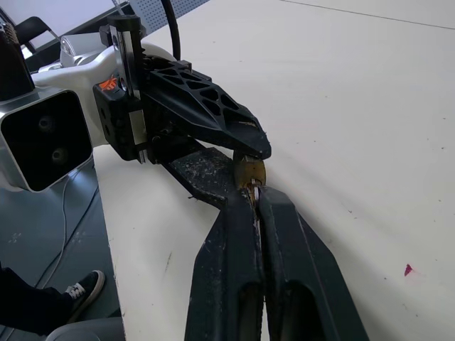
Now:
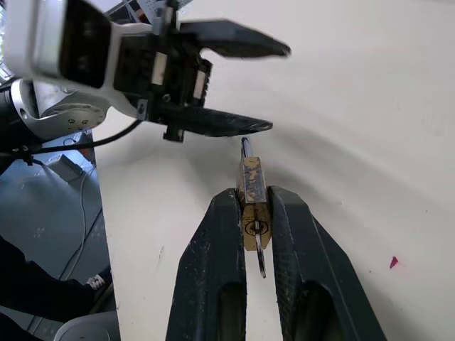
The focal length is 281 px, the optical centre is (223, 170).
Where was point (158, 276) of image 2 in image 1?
[165, 282]
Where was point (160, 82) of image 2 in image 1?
moved
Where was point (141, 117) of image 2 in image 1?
moved
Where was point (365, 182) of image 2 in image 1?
[374, 191]
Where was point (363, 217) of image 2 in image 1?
[374, 225]
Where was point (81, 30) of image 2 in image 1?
moved
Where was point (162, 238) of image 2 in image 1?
[169, 243]
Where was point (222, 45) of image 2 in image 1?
moved
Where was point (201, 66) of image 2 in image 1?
moved
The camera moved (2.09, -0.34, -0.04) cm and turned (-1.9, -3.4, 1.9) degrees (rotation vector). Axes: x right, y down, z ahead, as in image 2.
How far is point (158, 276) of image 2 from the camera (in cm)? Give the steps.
Same point in image 1: (165, 282)
Lens distortion: small
With the camera's turn undone = (165, 282) rotated by (1.9, 3.4, -1.9) degrees = (186, 272)
Parallax in x = 186 − 158 = 28 px
Pixels from centre = 186 − 223 = -37 px
Depth = (focal length × move right − pixels from centre × move ahead) / parallax = (281 × 2.09 − (-37) × (-0.04)) / 28 = (587.29 − 1.48) / 28 = 585.81 / 28 = 20.9 cm
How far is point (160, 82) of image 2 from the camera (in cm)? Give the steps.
Same point in image 1: it moved, so can't triangulate
Estimated depth ≈ 17.9 cm
